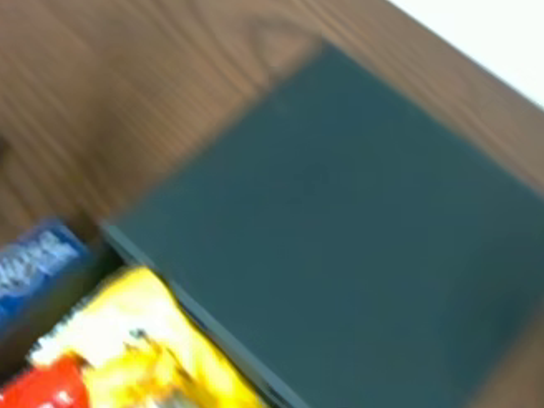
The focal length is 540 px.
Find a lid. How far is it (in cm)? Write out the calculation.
Pixel: (364, 257)
Edge pixels: (212, 143), (494, 361)
Size in the image = sqrt((494 - 212)**2 + (361 - 143)**2) = 356 px
Actual size ~ 19.3 cm
Depth = focal length * actual size / size in the image = 540 * 19.3 / 356 = 29.3 cm
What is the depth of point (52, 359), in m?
0.295
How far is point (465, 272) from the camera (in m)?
0.285
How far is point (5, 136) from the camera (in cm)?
39.5
